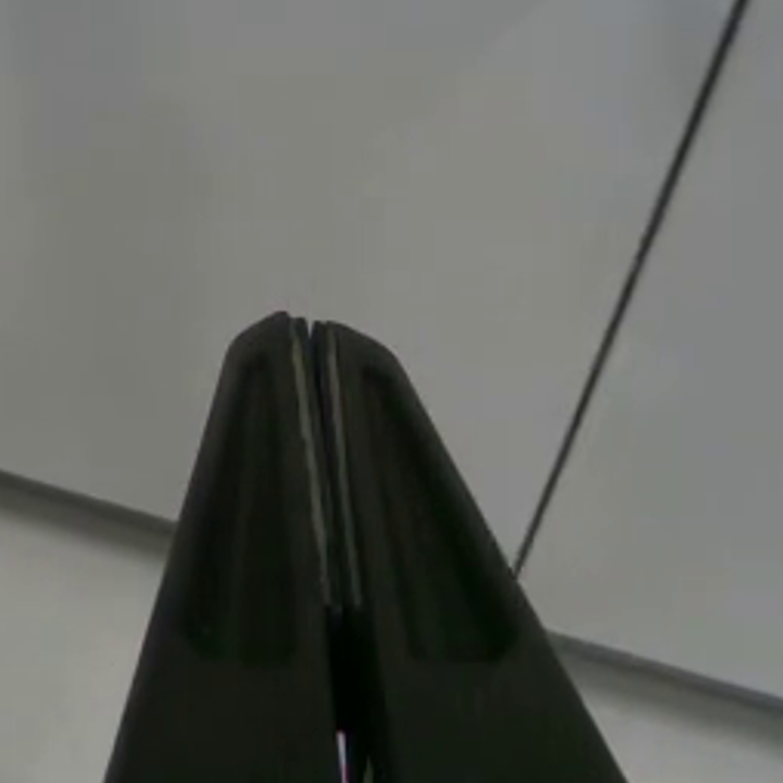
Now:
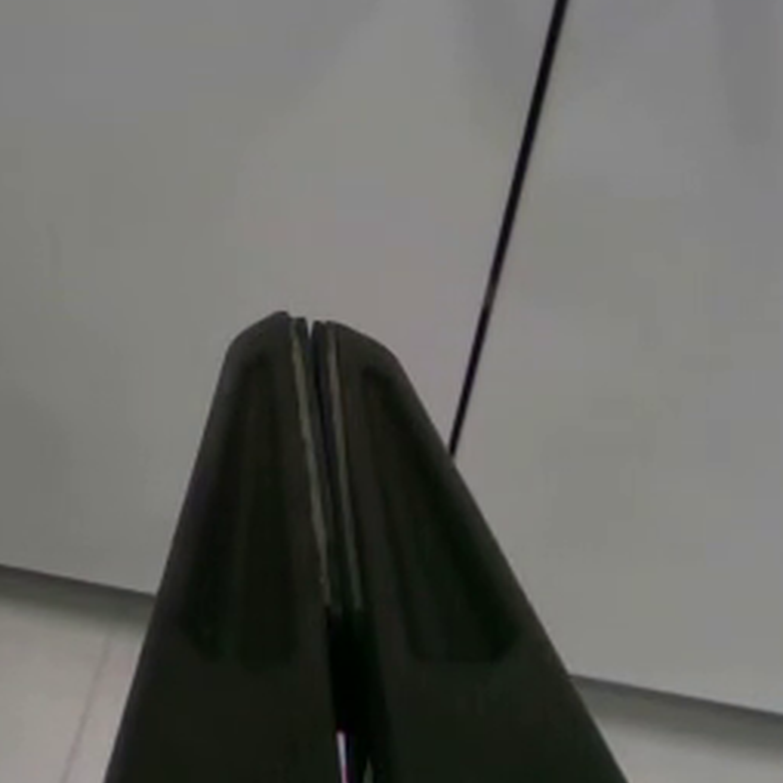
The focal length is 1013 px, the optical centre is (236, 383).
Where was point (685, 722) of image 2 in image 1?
[774, 730]
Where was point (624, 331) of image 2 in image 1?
[769, 311]
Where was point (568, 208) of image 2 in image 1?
[731, 181]
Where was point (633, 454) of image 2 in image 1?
[761, 440]
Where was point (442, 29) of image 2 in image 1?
out of view
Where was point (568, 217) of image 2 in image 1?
[730, 190]
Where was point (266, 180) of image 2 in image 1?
[436, 135]
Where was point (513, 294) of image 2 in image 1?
[663, 265]
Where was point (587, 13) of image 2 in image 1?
out of view
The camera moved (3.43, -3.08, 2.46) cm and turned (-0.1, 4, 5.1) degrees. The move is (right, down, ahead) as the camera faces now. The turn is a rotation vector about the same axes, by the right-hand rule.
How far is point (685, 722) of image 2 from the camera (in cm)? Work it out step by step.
Match in image 1: (774, 730)
Lens distortion: small
Corrected for the turn = (774, 730) rotated by (0.1, -4, -5.1) degrees = (713, 672)
Shift in y = 672 - 722 = -50 px
Pixels from centre = 672 - 383 = 289 px
Depth = (focal length * move down - pixels from centre * move ahead) / shift = (1013 * (-3.08) - 289 * 2.46) / (-50) = (-3120.04 - 710.94) / (-50) = -3830.98 / (-50) = 76.6 cm
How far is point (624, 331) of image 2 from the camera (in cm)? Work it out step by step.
Match in image 1: (769, 311)
Lens distortion: small
Corrected for the turn = (769, 311) rotated by (0.1, -4, -5.1) degrees = (674, 269)
Shift in y = 269 - 331 = -62 px
Pixels from centre = 269 - 383 = -114 px
Depth = (focal length * move down - pixels from centre * move ahead) / shift = (1013 * (-3.08) - (-114) * 2.46) / (-62) = (-3120.04 - (-280.44)) / (-62) = -2839.6 / (-62) = 45.8 cm
